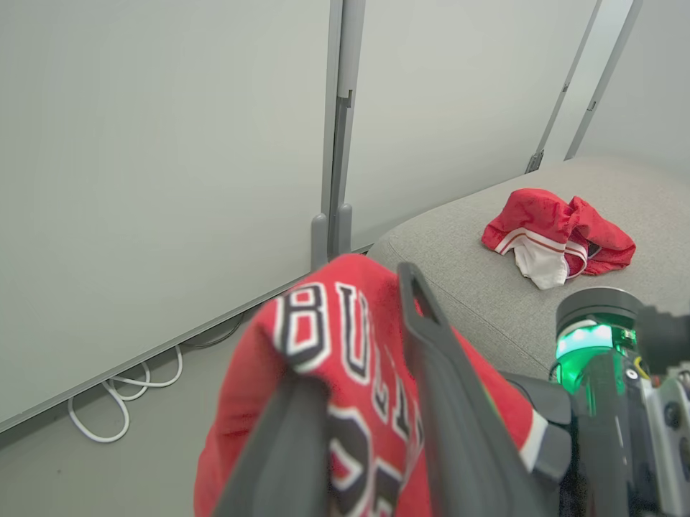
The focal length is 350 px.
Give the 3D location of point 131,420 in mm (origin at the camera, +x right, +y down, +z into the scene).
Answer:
(-382, 292, 673)

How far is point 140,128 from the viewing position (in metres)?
0.492

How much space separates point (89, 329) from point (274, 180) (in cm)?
38.5

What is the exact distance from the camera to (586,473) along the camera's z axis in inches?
3.84

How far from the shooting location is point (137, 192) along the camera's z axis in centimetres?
53.4

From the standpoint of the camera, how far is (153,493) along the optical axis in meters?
0.580

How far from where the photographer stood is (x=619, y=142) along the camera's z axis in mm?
1162

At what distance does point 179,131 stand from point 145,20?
140mm

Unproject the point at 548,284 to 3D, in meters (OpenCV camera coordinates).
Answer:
(0.268, 0.036, 0.435)

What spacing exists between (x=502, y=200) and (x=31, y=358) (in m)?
0.833

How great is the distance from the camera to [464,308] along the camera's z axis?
46.3cm

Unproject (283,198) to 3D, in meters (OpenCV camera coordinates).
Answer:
(-0.120, -0.119, 0.713)

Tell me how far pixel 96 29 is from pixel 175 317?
46.9 centimetres

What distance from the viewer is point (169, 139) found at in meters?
0.522

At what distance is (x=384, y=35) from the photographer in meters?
0.650

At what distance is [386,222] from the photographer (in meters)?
1.000

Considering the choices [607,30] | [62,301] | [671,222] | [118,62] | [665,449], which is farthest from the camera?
[607,30]

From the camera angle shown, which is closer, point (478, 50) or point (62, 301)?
point (62, 301)

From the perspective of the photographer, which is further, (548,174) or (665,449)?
(548,174)

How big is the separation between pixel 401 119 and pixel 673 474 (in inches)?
32.10

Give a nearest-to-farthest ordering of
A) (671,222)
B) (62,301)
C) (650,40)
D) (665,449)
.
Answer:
(665,449)
(62,301)
(671,222)
(650,40)

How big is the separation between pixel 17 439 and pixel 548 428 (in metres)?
0.855

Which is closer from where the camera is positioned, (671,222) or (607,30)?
(671,222)
